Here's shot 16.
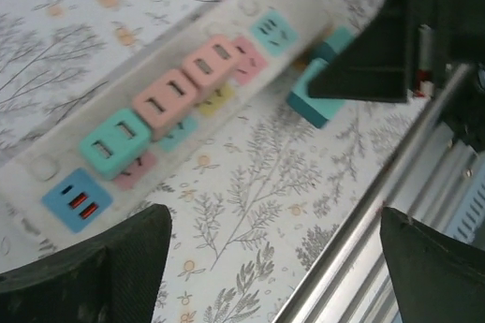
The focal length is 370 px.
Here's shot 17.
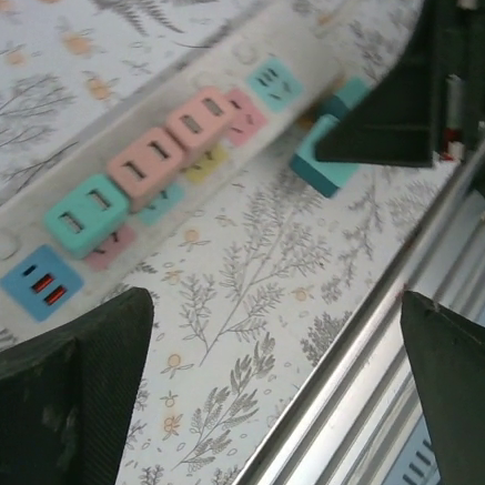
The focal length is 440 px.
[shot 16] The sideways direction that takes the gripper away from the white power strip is right.
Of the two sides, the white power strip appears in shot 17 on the left.
